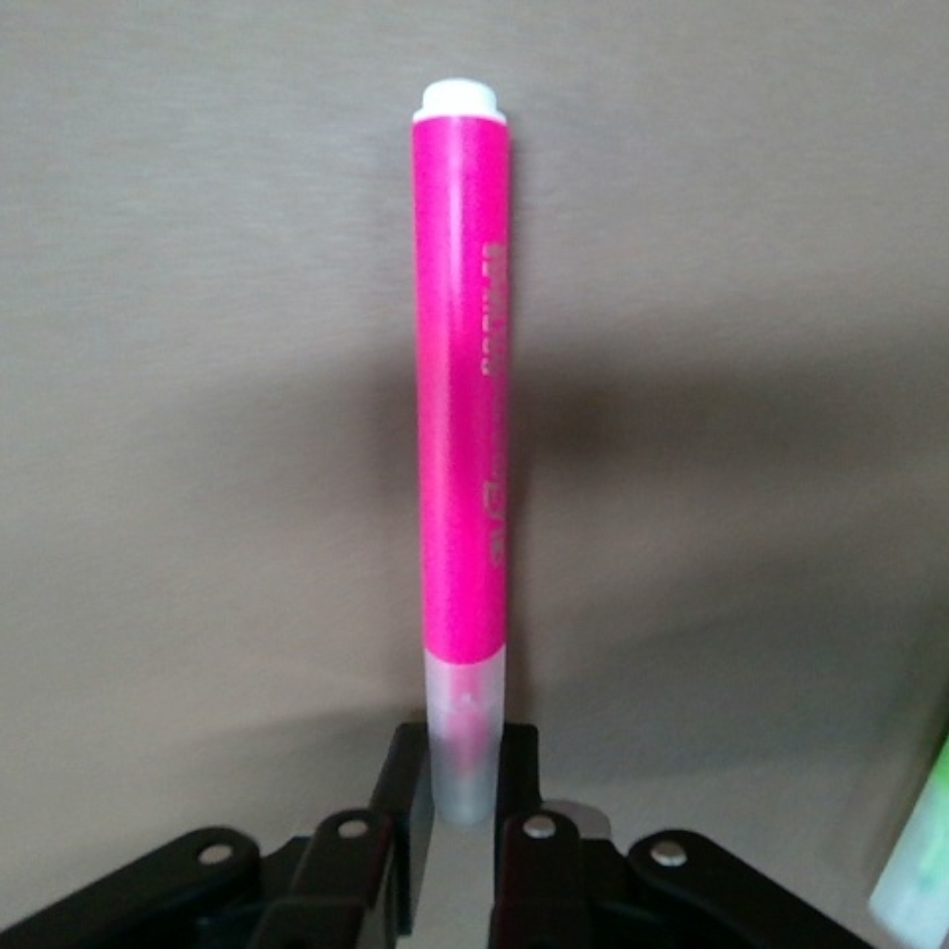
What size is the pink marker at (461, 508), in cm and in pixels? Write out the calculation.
True span ~ 13.2 cm
Edges: (461, 80), (461, 821)
Span in pixels = 821 - 80 = 741 px
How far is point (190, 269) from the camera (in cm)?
13.6
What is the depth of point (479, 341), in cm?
12.1
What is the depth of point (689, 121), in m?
0.130
